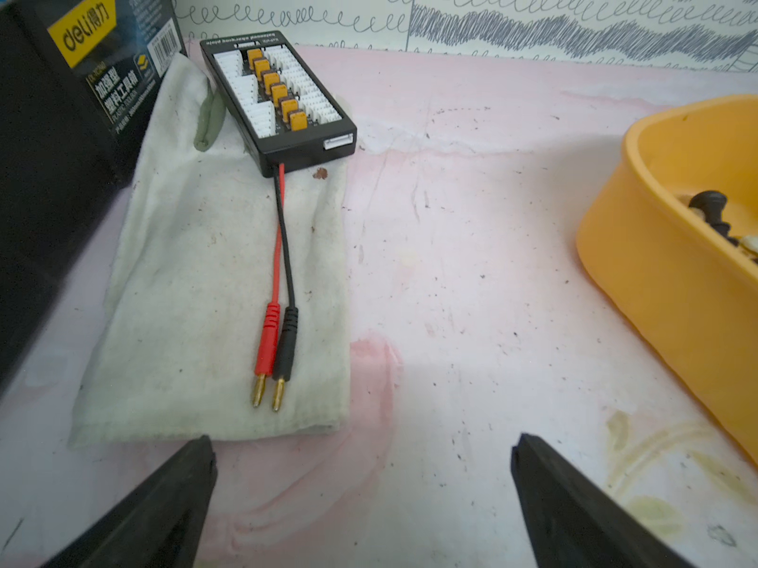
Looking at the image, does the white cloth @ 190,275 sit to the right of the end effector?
no

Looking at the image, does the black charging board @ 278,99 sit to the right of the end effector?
no

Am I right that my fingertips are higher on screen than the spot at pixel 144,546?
yes

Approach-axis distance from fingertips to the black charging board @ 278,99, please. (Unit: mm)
184 millimeters

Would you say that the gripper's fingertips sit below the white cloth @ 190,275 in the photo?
yes

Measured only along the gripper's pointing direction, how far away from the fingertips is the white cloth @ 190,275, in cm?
7.0 centimeters

